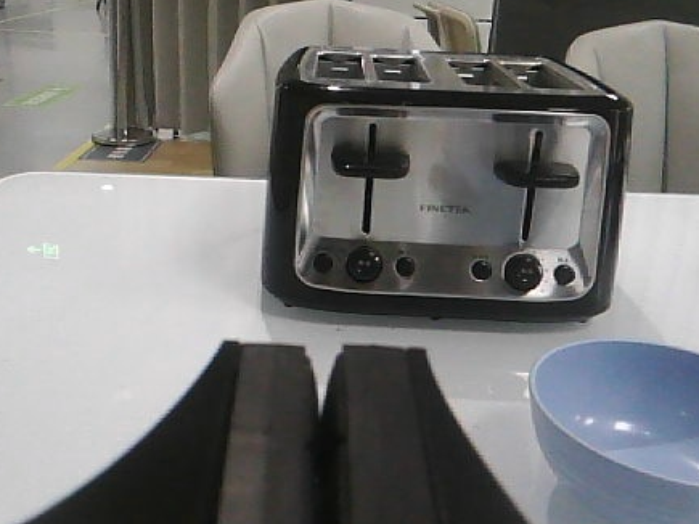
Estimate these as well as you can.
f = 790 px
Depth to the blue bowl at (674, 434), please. 0.461 m.
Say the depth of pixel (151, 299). 0.616 m.
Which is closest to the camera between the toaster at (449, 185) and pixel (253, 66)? The toaster at (449, 185).
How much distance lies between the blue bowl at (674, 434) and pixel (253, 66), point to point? 1.162 m.
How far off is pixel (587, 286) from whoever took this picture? 0.586 m.
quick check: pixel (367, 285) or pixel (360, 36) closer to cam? Pixel (367, 285).
